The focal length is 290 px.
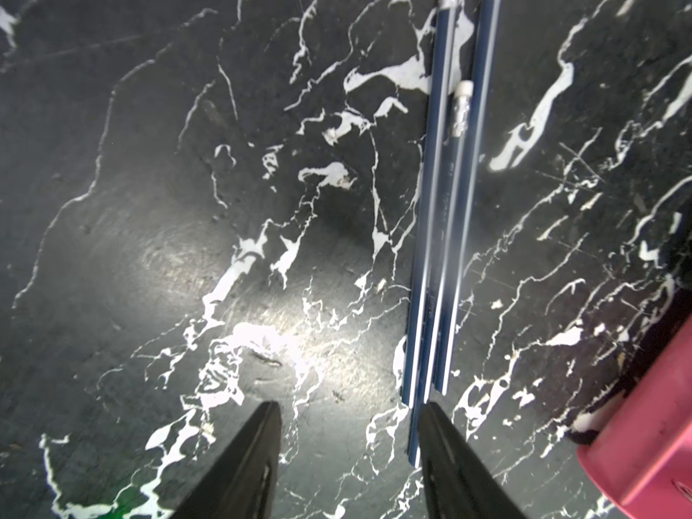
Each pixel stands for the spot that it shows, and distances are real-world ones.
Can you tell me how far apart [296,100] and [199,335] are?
10.2 cm

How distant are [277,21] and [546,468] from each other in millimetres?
286

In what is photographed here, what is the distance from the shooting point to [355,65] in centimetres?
11.0

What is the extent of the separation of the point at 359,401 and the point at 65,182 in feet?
0.505

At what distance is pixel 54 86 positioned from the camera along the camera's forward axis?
0.324 feet

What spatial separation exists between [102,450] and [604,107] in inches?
11.02

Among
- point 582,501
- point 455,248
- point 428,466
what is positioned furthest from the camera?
point 582,501

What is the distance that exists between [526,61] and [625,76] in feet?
0.172

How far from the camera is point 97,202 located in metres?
0.111

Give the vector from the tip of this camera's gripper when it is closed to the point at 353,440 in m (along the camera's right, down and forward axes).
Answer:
(0.002, 0.045, 0.067)

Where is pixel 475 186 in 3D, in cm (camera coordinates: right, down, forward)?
(6.0, -3.2, 13.2)

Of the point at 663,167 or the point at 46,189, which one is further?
the point at 663,167

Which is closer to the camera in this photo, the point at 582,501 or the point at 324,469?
the point at 324,469

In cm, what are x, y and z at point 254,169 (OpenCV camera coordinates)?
(-3.6, -3.4, 11.6)

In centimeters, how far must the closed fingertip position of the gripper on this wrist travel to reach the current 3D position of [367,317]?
5.2

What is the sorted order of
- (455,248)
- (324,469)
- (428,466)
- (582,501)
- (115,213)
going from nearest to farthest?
(428,466) → (115,213) → (455,248) → (324,469) → (582,501)

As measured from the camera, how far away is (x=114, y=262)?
0.118 meters

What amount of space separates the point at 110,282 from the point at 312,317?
83 mm

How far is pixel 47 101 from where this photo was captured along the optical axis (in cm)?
10.0

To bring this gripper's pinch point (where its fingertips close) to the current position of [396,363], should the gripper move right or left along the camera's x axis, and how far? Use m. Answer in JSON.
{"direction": "right", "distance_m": 0.024}

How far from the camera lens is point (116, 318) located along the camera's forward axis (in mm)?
124

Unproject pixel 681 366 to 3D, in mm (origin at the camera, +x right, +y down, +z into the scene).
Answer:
(183, 55, 155)

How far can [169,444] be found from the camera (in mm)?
145

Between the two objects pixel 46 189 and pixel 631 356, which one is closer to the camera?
pixel 46 189

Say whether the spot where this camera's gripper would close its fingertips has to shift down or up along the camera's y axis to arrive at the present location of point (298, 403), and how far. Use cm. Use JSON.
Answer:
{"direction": "down", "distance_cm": 2.0}

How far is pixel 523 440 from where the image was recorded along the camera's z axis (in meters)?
0.187

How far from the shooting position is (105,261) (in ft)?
0.384
